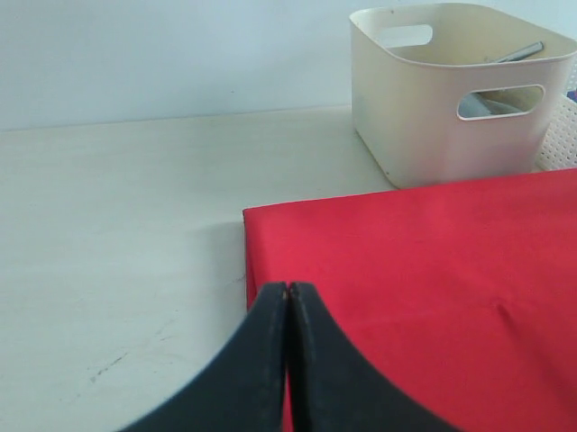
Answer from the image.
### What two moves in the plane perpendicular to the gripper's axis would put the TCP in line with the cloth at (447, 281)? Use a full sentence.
Move the gripper 12.7 cm to the right and 11.7 cm down.

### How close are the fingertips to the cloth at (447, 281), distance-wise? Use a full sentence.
The cloth sits 27.1 cm from the gripper's fingertips.

